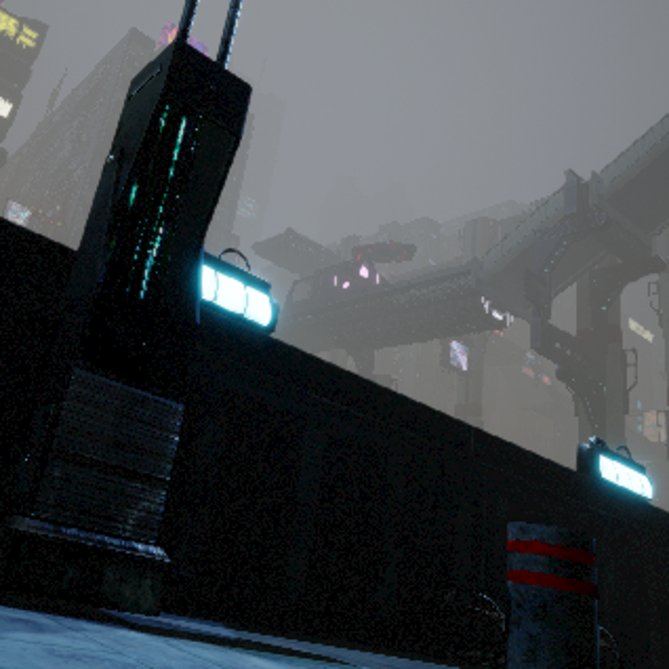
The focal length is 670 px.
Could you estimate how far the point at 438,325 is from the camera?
138ft

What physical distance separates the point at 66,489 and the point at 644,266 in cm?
3959

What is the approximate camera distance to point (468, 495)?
6.38 meters

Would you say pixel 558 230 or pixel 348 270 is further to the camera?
pixel 348 270

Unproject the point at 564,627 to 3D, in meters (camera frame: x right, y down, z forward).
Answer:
(0.58, 0.77, 2.04)

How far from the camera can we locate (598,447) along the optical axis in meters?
8.47

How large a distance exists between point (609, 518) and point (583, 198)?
3020 cm

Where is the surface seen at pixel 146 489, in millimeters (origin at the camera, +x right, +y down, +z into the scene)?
(-925, 728, 3187)

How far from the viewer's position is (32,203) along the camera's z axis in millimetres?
71290

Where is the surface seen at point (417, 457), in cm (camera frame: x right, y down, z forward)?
(61, 99, 598)

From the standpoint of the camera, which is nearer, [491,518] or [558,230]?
[491,518]

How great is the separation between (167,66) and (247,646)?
10.0 ft

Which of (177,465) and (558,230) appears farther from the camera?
(558,230)

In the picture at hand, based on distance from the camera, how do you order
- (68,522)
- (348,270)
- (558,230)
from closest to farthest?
(68,522), (558,230), (348,270)

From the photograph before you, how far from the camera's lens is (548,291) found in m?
35.6

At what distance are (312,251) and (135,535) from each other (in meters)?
62.5

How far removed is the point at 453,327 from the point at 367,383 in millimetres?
36509

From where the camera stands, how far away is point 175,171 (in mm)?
3941

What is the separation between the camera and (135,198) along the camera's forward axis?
12.2 ft

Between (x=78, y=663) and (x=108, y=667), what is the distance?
9 cm

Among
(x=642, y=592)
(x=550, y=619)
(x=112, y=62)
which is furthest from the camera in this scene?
(x=112, y=62)

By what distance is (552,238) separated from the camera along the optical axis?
36172 millimetres

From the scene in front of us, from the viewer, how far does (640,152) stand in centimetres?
3539
